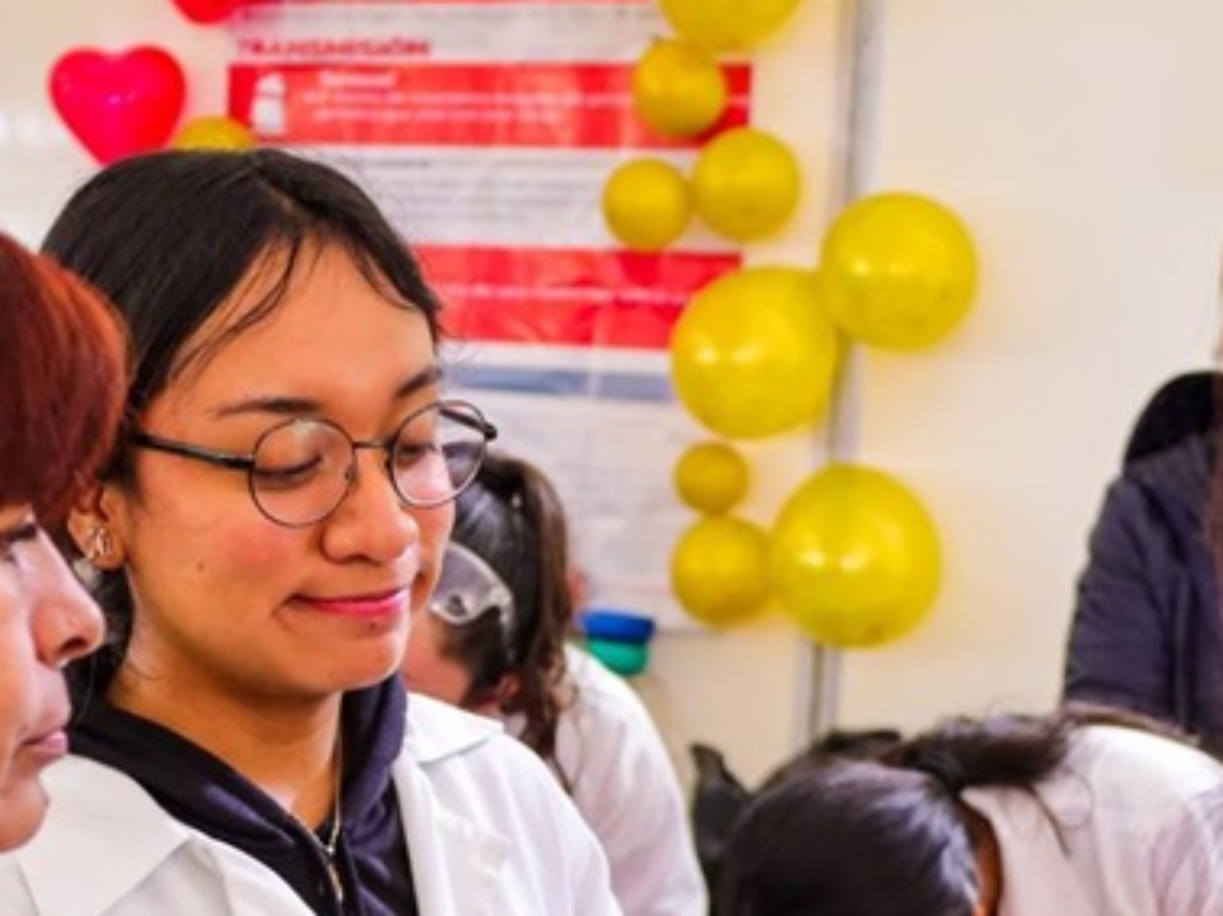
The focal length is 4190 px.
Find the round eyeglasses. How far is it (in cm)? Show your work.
Pixel: (333, 462)
Edges: (133, 446), (488, 446)
Size in pixels = 488 - 133 = 355 px
True size ≈ 15.3 cm
Distance = focal length × true size / size in pixels = 4190 × 15.3 / 355 = 180.6 cm
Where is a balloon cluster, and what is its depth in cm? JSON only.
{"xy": [766, 311], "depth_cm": 369.8}
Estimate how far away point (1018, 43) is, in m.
3.658
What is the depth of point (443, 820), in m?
1.912
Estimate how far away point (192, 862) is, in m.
1.811
